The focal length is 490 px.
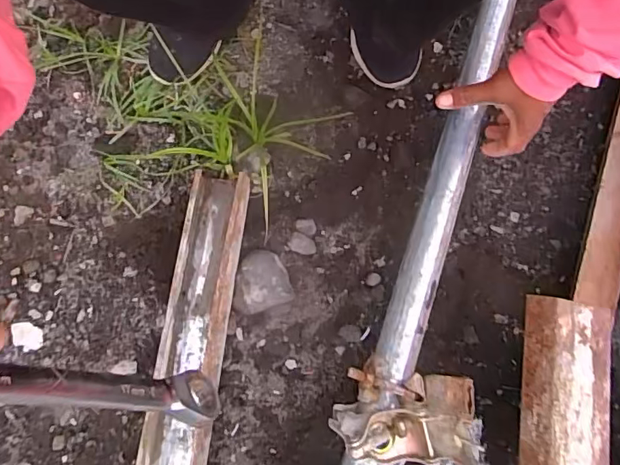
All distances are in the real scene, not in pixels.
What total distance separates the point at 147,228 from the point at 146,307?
11.4 cm

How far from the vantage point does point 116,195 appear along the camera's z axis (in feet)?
2.447

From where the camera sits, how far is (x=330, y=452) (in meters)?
0.703

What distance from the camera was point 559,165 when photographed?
29.25 inches

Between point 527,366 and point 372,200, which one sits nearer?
point 527,366

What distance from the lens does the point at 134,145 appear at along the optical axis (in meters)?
0.758

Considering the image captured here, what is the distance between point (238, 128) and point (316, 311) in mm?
288

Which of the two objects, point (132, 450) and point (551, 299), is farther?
point (132, 450)

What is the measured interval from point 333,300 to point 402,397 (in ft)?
0.653

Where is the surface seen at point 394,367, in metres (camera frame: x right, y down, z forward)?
(0.092, 0.145, 0.566)

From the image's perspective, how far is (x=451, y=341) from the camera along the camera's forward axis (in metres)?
0.713

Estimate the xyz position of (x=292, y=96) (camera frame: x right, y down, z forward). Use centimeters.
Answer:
(-2.9, -22.2, 76.9)

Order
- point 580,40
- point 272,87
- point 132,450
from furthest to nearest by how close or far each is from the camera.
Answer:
point 272,87 → point 132,450 → point 580,40

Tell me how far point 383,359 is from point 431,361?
0.168 metres

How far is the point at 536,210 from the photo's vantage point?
0.741 metres

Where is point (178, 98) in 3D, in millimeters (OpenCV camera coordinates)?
(-212, -215, 759)

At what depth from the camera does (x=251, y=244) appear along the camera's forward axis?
72.0 cm

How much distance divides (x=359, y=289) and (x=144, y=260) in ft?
1.043

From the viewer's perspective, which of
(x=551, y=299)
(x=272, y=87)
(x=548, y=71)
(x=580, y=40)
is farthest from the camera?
(x=272, y=87)

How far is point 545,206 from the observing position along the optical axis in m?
0.741

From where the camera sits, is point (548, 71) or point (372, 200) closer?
point (548, 71)

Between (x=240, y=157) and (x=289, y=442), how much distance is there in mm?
397

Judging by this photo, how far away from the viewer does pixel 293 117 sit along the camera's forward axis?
2.510 feet
